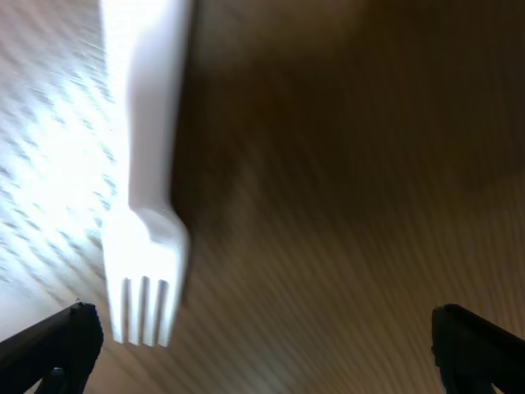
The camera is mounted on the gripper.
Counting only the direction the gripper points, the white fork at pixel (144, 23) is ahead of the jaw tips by twenty-seven millimetres.
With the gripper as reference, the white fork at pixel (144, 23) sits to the left.
